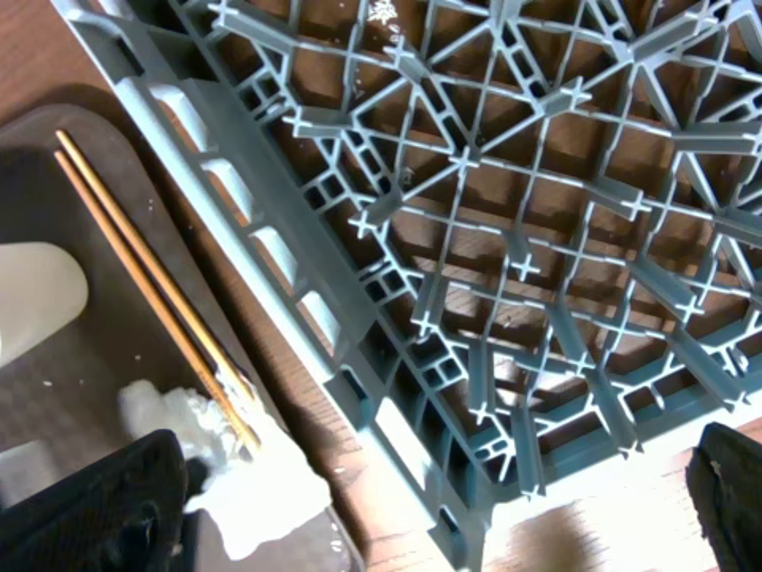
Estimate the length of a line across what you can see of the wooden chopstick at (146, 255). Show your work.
Real span ≈ 21.2 cm
Edges: (57, 131), (250, 401)
Span in the image = √((250 − 57)² + (401 − 131)²) = 332 px
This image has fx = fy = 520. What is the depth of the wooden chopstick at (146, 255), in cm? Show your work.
Distance = focal length × real span / span in the image = 520 × 21.2 / 332 = 33.2 cm
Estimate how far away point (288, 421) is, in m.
0.370
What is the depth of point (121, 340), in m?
0.361
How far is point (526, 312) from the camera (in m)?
0.331
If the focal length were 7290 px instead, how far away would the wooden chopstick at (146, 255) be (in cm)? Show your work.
Distance = focal length × real span / span in the image = 7290 × 21.2 / 332 = 465.5 cm
